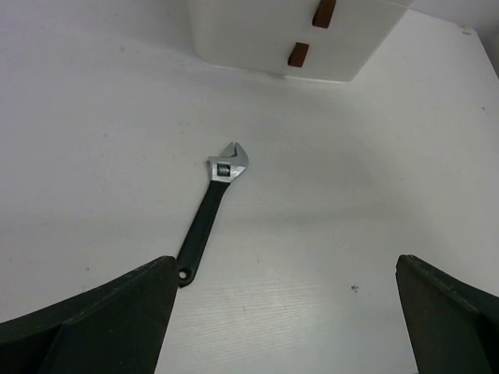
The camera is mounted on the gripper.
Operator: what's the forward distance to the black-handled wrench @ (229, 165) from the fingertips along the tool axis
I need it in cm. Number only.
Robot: 24.7
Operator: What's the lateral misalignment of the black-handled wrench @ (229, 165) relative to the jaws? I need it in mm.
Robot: left: 78
